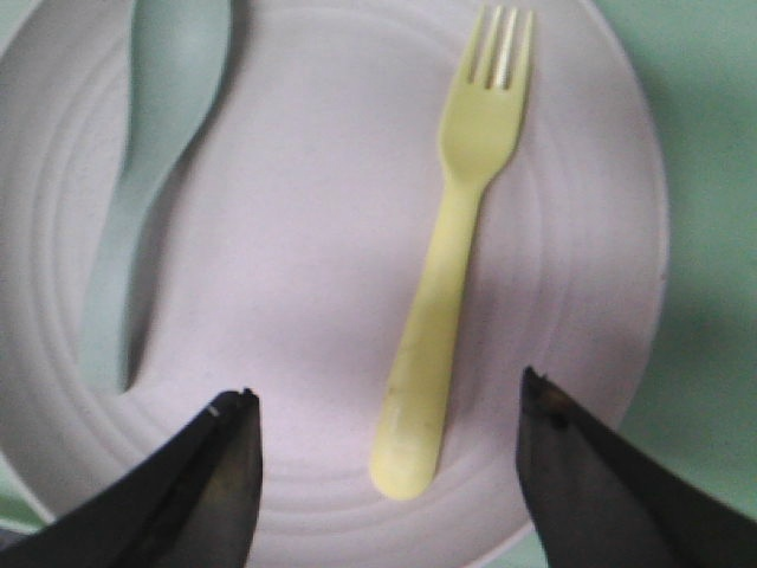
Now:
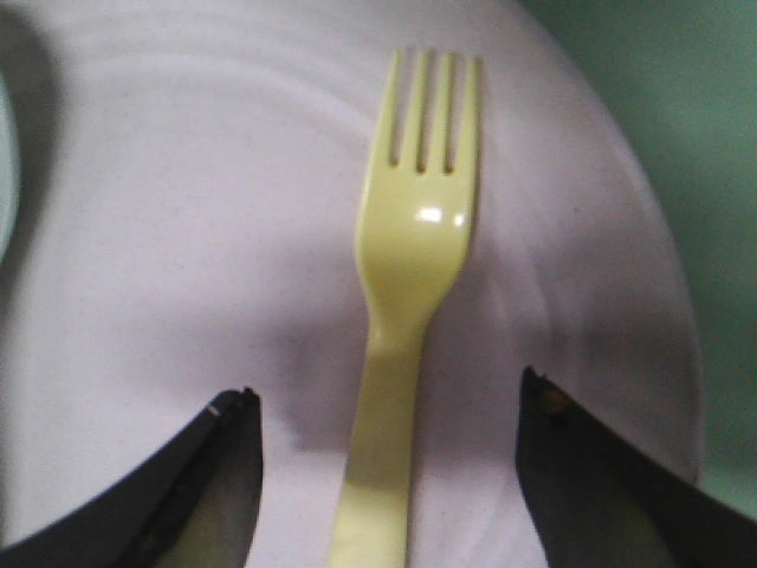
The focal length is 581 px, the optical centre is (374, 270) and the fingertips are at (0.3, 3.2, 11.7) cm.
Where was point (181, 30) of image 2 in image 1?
out of view
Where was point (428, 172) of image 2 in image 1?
[492, 89]
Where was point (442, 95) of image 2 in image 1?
[507, 36]
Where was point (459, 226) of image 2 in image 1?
[511, 124]
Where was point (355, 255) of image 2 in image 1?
[437, 142]
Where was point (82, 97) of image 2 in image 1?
[264, 31]
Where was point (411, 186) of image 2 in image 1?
[480, 97]
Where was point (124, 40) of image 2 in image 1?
out of view
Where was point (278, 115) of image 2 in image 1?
[396, 50]
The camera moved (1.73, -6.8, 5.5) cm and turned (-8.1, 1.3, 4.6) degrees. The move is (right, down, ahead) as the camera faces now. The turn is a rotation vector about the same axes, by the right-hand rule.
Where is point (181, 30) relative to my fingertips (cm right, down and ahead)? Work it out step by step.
Same point in image 1: out of view, so can't triangulate
Depth ≈ 12.9 cm
Right of the camera = (x − centre x) × depth / focal length = (181 − 374) × 12.9 / 581 = -4.3 cm
Down from the camera = (y − centre y) × depth / focal length = (30 − 270) × 12.9 / 581 = -5.3 cm
From the fingertips = (right, down, depth) − fingertips = (-4.3, -5.3, 12.9) − (0.3, 3.2, 11.7) = (-4.6, -8.5, 1.2) cm
If I closed now, would that point be between the fingertips? no
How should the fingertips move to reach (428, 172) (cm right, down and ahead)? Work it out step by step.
Same point in image 1: (492, 89)
Lens distortion: small
Corrected for the turn = (492, 89) rotated by (8.1, -1.3, -4.6) degrees = (466, -14)
Disparity in y = -14 − 172 = -186 px
Pixels from centre = -14 − 270 = -284 px
Depth = (focal length × move down − pixels from centre × move ahead) / disparity = (581 × (-6.8) − (-284) × 5.5) / (-186) = (-3950.8 − (-1562)) / (-186) = -2388.8 / (-186) = 12.8 cm
Right of the camera = (x − centre x) × depth / focal length = (428 − 374) × 12.8 / 581 = 1.2 cm
Down from the camera = (y − centre y) × depth / focal length = (172 − 270) × 12.8 / 581 = -2.2 cm
From the fingertips = (right, down, depth) − fingertips = (1.2, -2.2, 12.8) − (0.3, 3.2, 11.7) = (0.9, -5.4, 1.1) cm
If I closed now, would that point be between the fingertips? no
